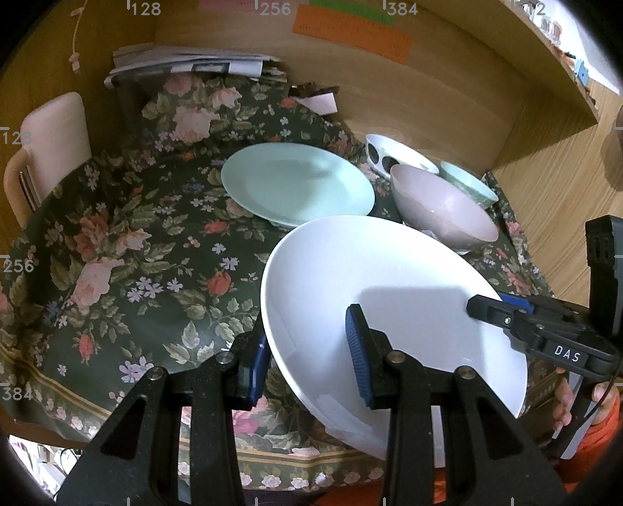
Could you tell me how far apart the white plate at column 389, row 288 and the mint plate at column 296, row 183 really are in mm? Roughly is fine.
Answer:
186 mm.
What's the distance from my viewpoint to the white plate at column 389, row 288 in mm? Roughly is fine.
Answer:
162 mm.
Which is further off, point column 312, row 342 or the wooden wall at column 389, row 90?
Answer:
The wooden wall at column 389, row 90.
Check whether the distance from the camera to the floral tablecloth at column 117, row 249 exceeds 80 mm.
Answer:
Yep.
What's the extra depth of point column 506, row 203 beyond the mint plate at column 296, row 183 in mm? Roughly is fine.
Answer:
91 mm.
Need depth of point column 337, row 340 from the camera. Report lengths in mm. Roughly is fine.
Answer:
120 mm.
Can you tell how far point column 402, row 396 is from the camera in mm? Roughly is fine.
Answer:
58 mm.
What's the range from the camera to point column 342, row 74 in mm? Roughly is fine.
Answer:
337 mm.
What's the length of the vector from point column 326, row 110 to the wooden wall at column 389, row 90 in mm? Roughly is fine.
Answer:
149 mm.
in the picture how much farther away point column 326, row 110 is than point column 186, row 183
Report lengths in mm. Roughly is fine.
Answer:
82 mm.
